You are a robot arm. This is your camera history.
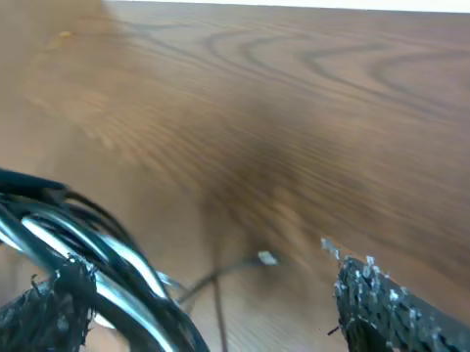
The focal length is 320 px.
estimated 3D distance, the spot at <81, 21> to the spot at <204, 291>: 84.4 centimetres
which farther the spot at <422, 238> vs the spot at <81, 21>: the spot at <81, 21>
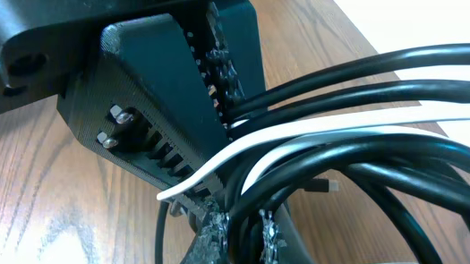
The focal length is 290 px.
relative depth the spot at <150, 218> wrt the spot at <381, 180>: 24.4 centimetres
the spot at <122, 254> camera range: 29.1 centimetres
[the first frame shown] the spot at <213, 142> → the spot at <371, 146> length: 18.9 centimetres
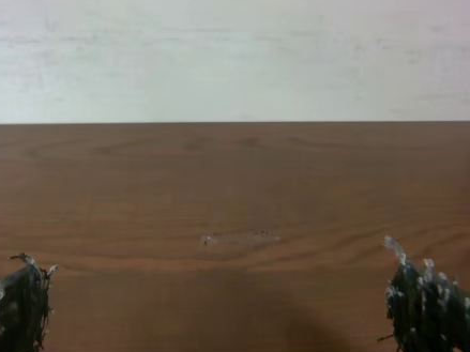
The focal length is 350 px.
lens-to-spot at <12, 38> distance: 50.8 centimetres
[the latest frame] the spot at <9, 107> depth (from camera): 55.9 centimetres
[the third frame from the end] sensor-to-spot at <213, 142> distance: 42.4 centimetres
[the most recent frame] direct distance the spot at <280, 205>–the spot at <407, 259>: 14.1 centimetres
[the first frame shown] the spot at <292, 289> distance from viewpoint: 29.5 centimetres
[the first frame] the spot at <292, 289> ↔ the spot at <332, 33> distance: 34.8 centimetres
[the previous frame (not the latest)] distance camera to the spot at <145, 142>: 10.1 centimetres
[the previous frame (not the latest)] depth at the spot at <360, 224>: 35.6 centimetres
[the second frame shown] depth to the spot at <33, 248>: 28.1 centimetres
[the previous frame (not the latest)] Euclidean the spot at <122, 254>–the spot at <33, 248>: 8.4 centimetres
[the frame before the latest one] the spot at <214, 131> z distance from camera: 8.1 centimetres
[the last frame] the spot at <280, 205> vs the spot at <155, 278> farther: the spot at <280, 205>
